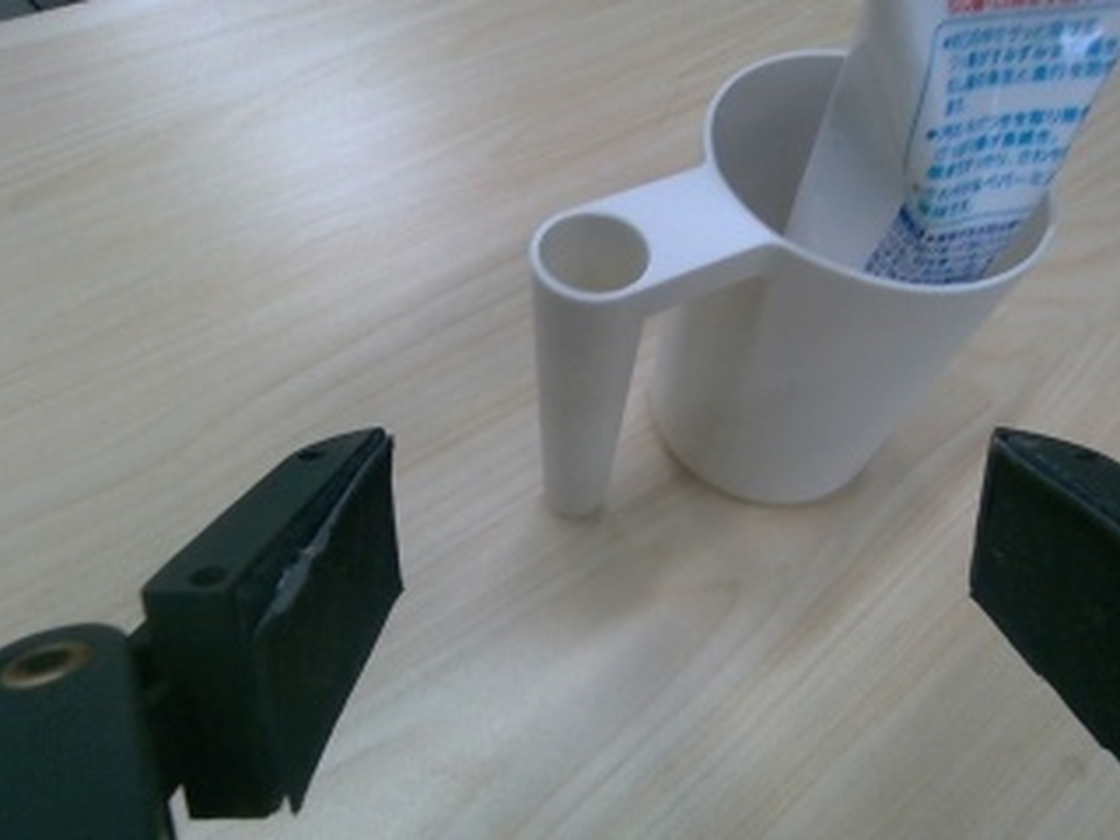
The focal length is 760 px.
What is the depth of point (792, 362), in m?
0.163
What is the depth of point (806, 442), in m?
0.189
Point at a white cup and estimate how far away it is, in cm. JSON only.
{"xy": [806, 344], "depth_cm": 15.6}
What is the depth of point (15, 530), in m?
0.198
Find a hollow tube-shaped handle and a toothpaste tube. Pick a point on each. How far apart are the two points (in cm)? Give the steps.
Hollow tube-shaped handle: at (663, 243), depth ≈ 13.5 cm
Toothpaste tube: at (971, 75), depth ≈ 11.9 cm
Gap in the image plane ≈ 5.3 cm
Depth gap = 13.5 - 11.9 = 1.6 cm
Straight-line distance = √(gap in the image plane² + depth gap²) = √(5.3² + 1.6²) = 5.5 cm
